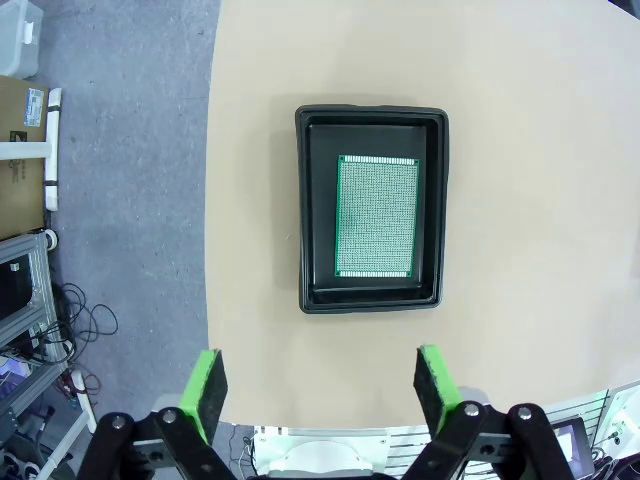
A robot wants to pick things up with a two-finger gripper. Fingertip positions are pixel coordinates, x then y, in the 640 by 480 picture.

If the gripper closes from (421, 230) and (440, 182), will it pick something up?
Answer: No

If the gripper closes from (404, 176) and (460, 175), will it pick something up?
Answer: Yes

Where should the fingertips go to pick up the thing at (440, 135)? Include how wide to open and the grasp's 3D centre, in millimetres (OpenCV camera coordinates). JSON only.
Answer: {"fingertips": [[406, 206], [455, 206]], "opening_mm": 51, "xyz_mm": [109, -37, 342]}

